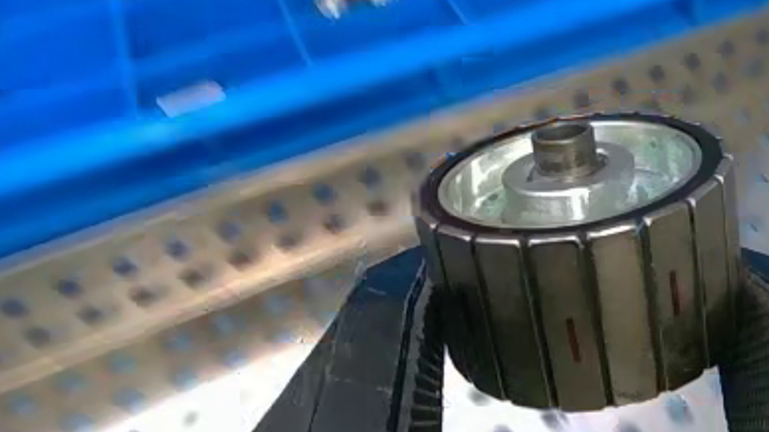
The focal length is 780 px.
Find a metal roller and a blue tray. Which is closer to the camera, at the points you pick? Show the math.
Metal roller: at (579, 238), depth ≈ 7.5 cm
Blue tray: at (24, 129), depth ≈ 25.4 cm
Compare the depths: 7.5 < 25.4
Answer: metal roller
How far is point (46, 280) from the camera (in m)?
0.202
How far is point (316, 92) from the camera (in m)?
0.216
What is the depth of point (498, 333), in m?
0.083
